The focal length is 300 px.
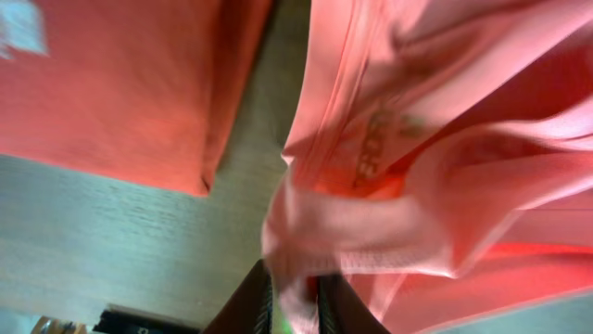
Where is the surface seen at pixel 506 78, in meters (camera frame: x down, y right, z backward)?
(-0.031, 0.073, -0.104)

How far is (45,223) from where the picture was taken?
0.714 ft

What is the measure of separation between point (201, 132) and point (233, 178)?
48mm

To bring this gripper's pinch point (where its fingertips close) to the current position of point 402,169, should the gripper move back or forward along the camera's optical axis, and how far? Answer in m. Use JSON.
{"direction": "forward", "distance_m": 0.032}

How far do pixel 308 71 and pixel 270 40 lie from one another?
1.9cm

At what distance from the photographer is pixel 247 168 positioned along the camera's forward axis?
0.159 meters

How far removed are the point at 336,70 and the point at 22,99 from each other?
0.110 meters

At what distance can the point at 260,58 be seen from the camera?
120mm

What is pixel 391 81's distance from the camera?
4.33 inches

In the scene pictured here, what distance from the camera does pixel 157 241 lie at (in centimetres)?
21.6

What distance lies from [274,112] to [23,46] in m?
0.087

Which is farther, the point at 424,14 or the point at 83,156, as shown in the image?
the point at 83,156

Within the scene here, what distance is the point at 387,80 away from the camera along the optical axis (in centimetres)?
11.0

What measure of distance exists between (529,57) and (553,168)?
0.153ft

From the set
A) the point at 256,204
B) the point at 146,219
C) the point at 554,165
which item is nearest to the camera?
the point at 554,165

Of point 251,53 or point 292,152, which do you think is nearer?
point 251,53

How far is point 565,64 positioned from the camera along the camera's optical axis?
100 mm

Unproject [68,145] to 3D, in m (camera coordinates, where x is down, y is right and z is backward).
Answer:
(-0.009, -0.092, -0.119)

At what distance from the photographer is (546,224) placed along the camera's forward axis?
0.451 feet

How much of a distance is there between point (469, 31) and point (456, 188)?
0.062 m

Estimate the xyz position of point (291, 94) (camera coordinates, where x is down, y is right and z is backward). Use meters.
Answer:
(-0.031, -0.002, -0.128)

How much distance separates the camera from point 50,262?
0.838 ft

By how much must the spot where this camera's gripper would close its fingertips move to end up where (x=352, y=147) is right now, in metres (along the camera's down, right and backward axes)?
(-0.042, 0.024, -0.031)

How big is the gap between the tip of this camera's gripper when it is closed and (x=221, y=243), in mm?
124

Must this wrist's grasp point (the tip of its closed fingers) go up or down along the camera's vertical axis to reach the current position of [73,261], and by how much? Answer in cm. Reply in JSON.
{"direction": "down", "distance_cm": 4.4}

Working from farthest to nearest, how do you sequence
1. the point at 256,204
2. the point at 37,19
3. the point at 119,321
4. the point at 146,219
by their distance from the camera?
the point at 119,321 → the point at 146,219 → the point at 256,204 → the point at 37,19

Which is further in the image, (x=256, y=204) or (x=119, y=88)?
(x=256, y=204)
